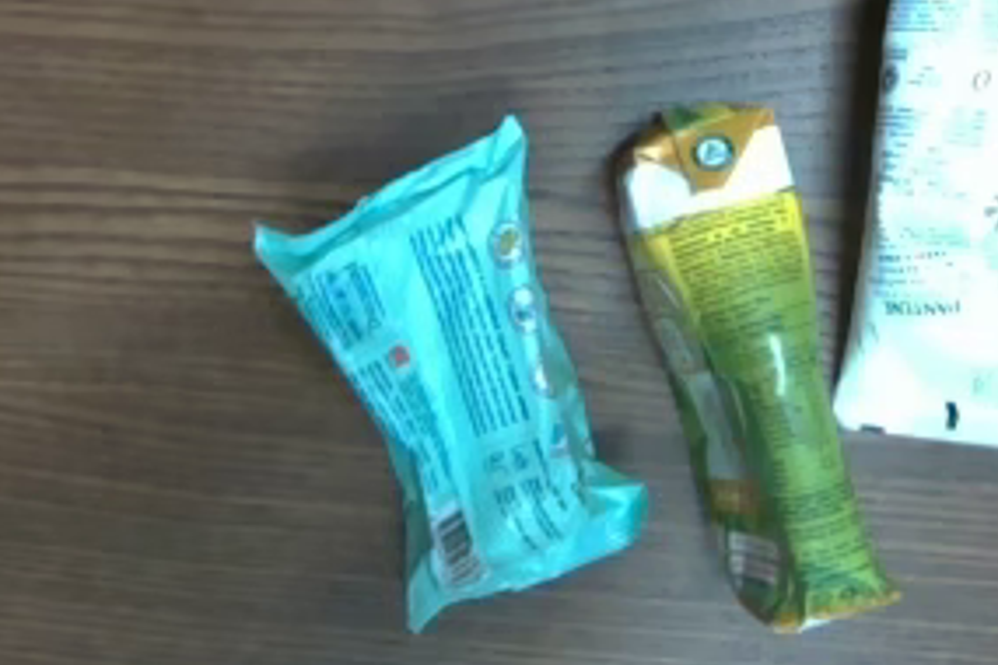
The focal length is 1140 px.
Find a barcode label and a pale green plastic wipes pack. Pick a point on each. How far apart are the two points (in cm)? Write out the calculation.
Barcode label: pixel (453, 537), depth ≈ 31.9 cm
Pale green plastic wipes pack: pixel (414, 285), depth ≈ 31.6 cm
Offset across the image ≈ 7.2 cm
Depth offset = 31.9 − 31.6 = 0.3 cm
Total distance = √(offset across the image² + depth offset²) = √(7.2² + 0.3²) = 7.2 cm
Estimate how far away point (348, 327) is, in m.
0.314
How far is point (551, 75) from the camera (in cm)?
34.7
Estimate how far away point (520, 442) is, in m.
0.314
